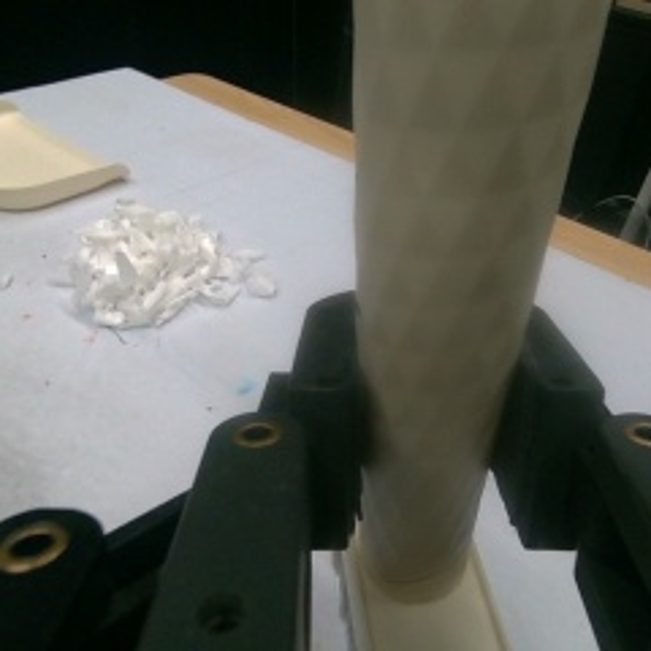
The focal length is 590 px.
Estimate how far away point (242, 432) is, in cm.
7.2
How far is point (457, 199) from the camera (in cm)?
6.4
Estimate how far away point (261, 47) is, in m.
1.479
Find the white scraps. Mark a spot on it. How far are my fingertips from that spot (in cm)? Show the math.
Where the fingertips would meet: pixel (420, 359), depth ≈ 11.2 cm
White scraps: pixel (153, 267), depth ≈ 35.6 cm
Forward = object depth - fingertip depth = 35.6 - 11.2 = 24.4 cm
Right of the fingertips ≈ -14.2 cm
Down from the fingertips ≈ -4.2 cm
Straight-line distance = sqrt(forward^2 + right^2 + down^2) = sqrt(24.4^2 + (-14.2)^2 + (-4.2)^2) = 28.5 cm
